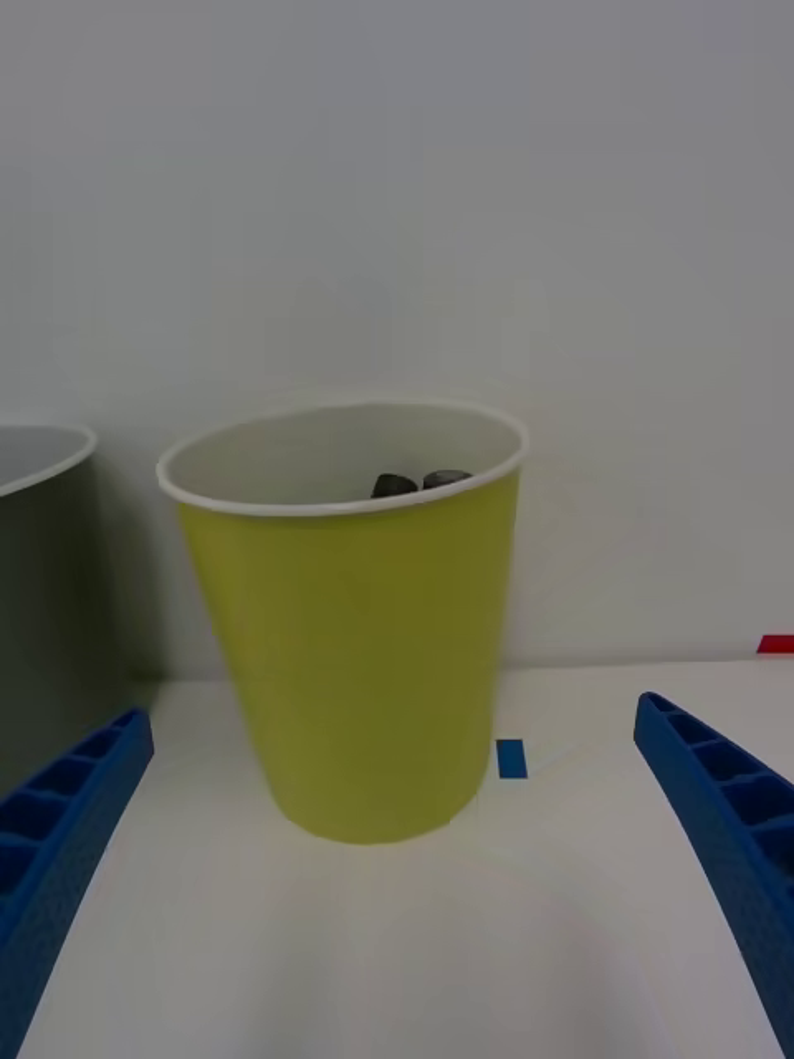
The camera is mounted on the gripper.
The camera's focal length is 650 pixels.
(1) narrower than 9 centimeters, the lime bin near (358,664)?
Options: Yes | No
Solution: No
